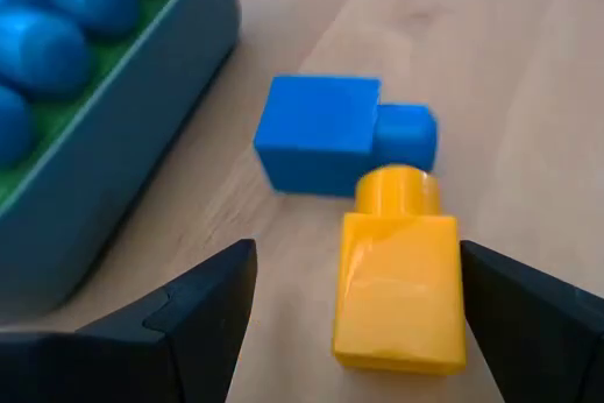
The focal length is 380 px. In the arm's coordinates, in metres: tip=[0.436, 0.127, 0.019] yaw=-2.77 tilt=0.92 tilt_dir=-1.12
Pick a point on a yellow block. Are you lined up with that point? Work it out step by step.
Yellow block: pixel (398, 287)
Going straight down, the gripper lands at: (354, 263)
Error right in the picture ≈ 0.011 m
Error up in the picture ≈ -0.012 m
Picture right, in the arm's axes = (cos(yaw), sin(yaw)) = (cos(-2.77), sin(-2.77)) = (-0.932, -0.363)
Picture up, in the arm's axes = (-sin(yaw), cos(yaw)) = (0.363, -0.932)
Move = error right × picture right + error up × picture up = 0.011 × (-0.932, -0.363) + (-0.012) × (0.363, -0.932) = (-0.015, 0.007) m
Target = tip + move = (0.436, 0.127) + (-0.015, 0.007) = (0.421, 0.134) m
Distance to move = √((-0.015)² + 0.007²) = 0.017 m
Lined up (within 0.02 m)? 0.017 < 0.02, so yes
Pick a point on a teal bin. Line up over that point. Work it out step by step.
Teal bin: pixel (119, 135)
Going straight down, the gripper lands at: (354, 263)
Error right in the picture ≈ -0.077 m
Error up in the picture ≈ 0.043 m
Picture right, in the arm's axes = (cos(yaw), sin(yaw)) = (cos(-2.77), sin(-2.77)) = (-0.932, -0.363)
Picture up, in the arm's axes = (-sin(yaw), cos(yaw)) = (0.363, -0.932)
Move = error right × picture right + error up × picture up = -0.077 × (-0.932, -0.363) + 0.043 × (0.363, -0.932) = (0.087, -0.012) m
Target = tip + move = (0.436, 0.127) + (0.087, -0.012) = (0.523, 0.115) m
Distance to move = √(0.087² + (-0.012)²) = 0.088 m
Lined up to begin with (within 0.02 m)? 0.088 ≥ 0.02, so no
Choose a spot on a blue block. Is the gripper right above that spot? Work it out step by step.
Blue block: pixel (319, 135)
Going straight down, the gripper lands at: (354, 263)
Error right in the picture ≈ -0.009 m
Error up in the picture ≈ 0.039 m
Picture right, in the arm's axes = (cos(yaw), sin(yaw)) = (cos(-2.77), sin(-2.77)) = (-0.932, -0.363)
Picture up, in the arm's axes = (-sin(yaw), cos(yaw)) = (0.363, -0.932)
Move = error right × picture right + error up × picture up = -0.009 × (-0.932, -0.363) + 0.039 × (0.363, -0.932) = (0.023, -0.033) m
Target = tip + move = (0.436, 0.127) + (0.023, -0.033) = (0.459, 0.094) m
Distance to move = √(0.023² + (-0.033)²) = 0.040 m
Lined up (within 0.02 m)? 0.040 ≥ 0.02, so no
